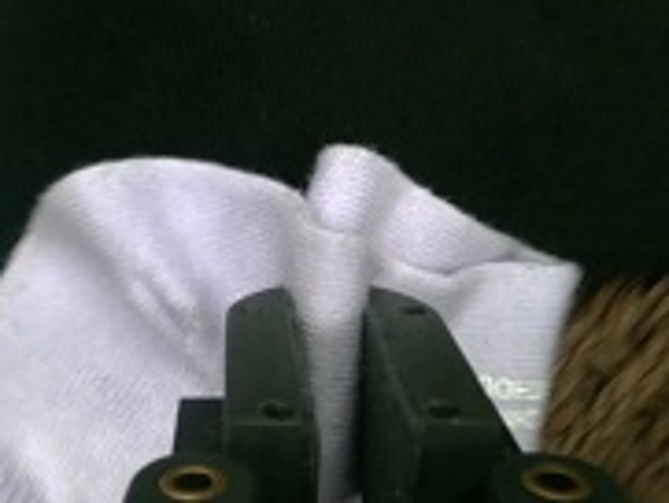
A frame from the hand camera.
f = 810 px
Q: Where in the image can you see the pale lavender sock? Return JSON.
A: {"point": [105, 294]}
